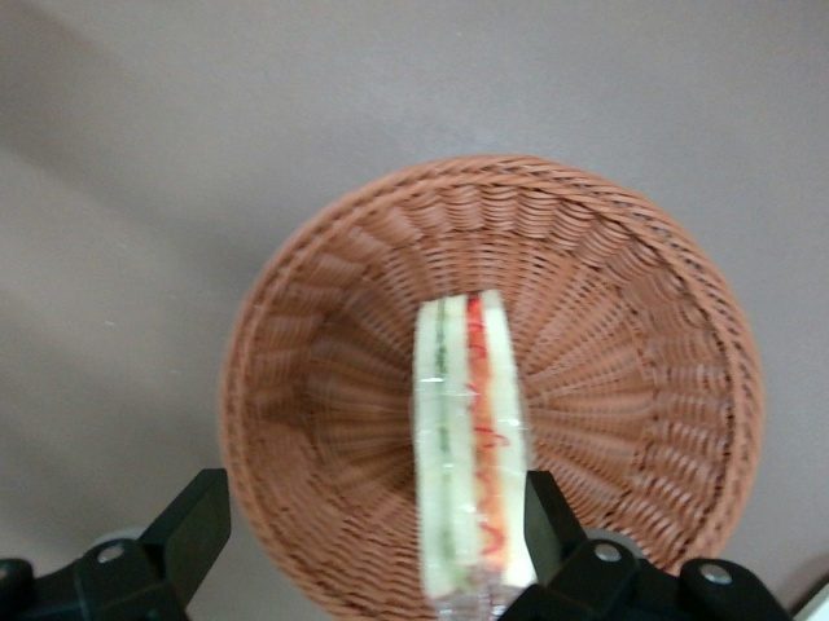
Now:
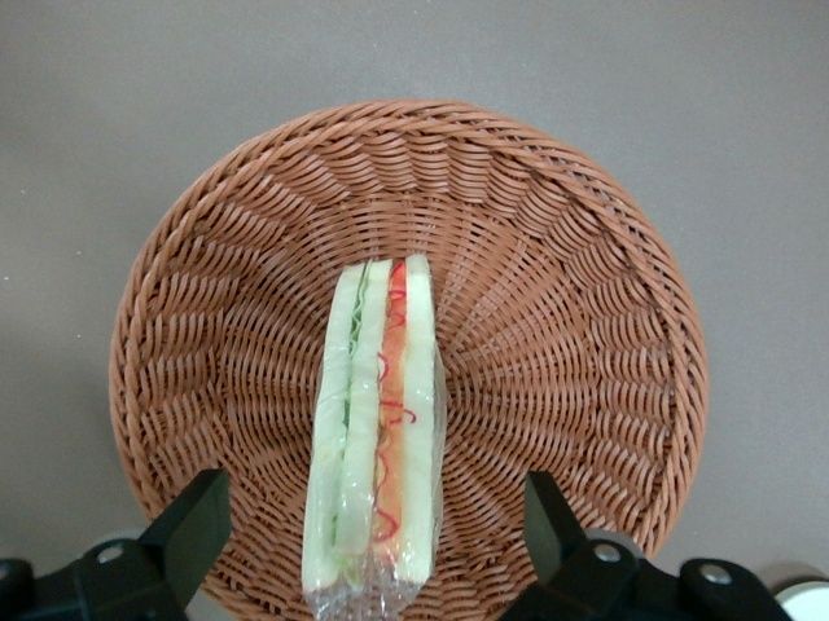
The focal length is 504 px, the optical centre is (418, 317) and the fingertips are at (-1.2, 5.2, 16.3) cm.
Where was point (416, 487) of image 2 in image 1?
[515, 504]
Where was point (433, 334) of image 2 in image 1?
[513, 364]
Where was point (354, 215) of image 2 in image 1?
[426, 254]
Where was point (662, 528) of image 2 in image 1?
[724, 527]
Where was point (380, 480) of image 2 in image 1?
[483, 499]
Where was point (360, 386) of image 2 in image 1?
[454, 415]
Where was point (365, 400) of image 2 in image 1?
[461, 428]
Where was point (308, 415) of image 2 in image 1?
[389, 436]
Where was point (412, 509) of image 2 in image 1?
[514, 523]
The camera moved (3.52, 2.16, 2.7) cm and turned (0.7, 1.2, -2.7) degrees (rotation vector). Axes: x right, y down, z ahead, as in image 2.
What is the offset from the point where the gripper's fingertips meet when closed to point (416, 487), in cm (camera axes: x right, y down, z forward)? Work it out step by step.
In image 1: (515, 504)
Lens distortion: small
Without the rotation = (515, 504) rotated by (-0.7, -1.2, 2.7) degrees = (495, 514)
Shift in x = 495 - 416 = 79 px
Pixels from centre = 495 - 418 = 77 px
Depth = (focal length * move right - pixels from centre * move ahead) / shift = (504 * 3.52 - 77 * 2.7) / 79 = (1774.08 - 207.9) / 79 = 1566.18 / 79 = 19.8 cm
Right of the camera = (x - centre x) * depth / focal length = (416 - 418) * 19.8 / 504 = -0.1 cm
Down from the camera = (y - centre y) * depth / focal length = (487 - 317) * 19.8 / 504 = 6.7 cm
Offset = (right, down, depth) - fingertips = (-0.1, 6.7, 19.8) - (-1.2, 5.2, 16.3) = (1.1, 1.5, 3.5) cm
Is that point where the fingertips would close? no
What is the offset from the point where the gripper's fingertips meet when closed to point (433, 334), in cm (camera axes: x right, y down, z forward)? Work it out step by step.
In image 1: (513, 364)
Lens distortion: small
Without the rotation = (513, 364) rotated by (-0.7, -1.2, 2.7) degrees = (500, 374)
Shift in x = 500 - 433 = 67 px
Pixels from centre = 500 - 418 = 82 px
Depth = (focal length * move right - pixels from centre * move ahead) / shift = (504 * 3.52 - 82 * 2.7) / 67 = (1774.08 - 221.4) / 67 = 1552.68 / 67 = 23.2 cm
Right of the camera = (x - centre x) * depth / focal length = (433 - 418) * 23.2 / 504 = 0.7 cm
Down from the camera = (y - centre y) * depth / focal length = (334 - 317) * 23.2 / 504 = 0.8 cm
Offset = (right, down, depth) - fingertips = (0.7, 0.8, 23.2) - (-1.2, 5.2, 16.3) = (1.9, -4.4, 6.9) cm
Is that point where the fingertips would close? no
